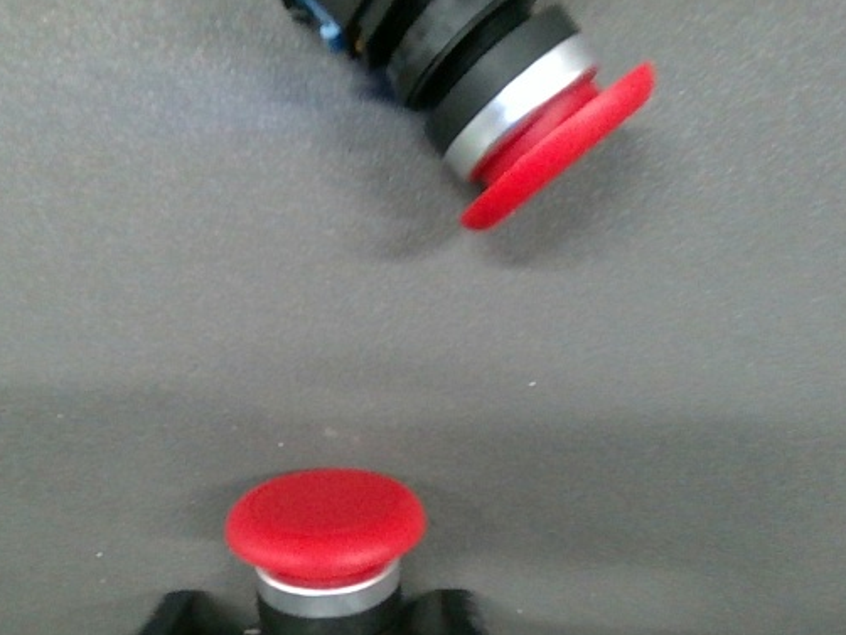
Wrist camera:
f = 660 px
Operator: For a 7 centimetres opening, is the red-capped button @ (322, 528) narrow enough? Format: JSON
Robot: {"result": true}
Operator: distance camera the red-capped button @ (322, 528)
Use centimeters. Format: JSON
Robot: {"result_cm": 12.4}
